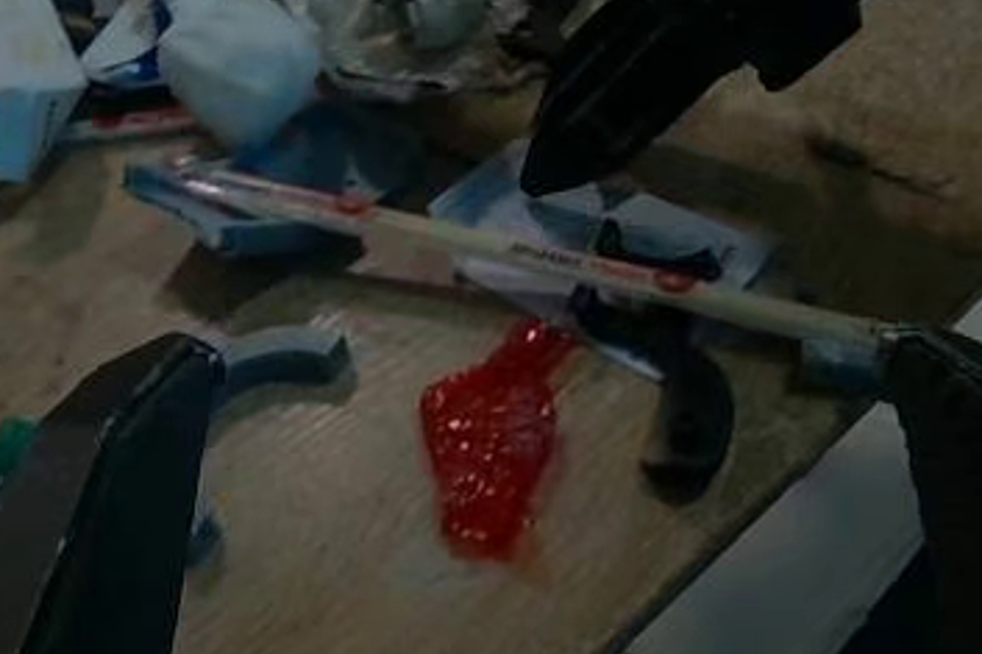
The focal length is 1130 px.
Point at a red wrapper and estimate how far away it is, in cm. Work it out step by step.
Location: (499, 424)
Edge pixels: (420, 422), (554, 450)
Span in pixels = √((554 − 420)² + (450 − 422)²) = 137 px
Real span ≈ 3.3 cm
Distance from the camera = focal length × real span ÷ span in pixels = 1130 × 3.3 ÷ 137 = 27.2 cm
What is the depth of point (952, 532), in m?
0.10
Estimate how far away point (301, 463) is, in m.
0.27
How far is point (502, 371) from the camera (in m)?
0.28
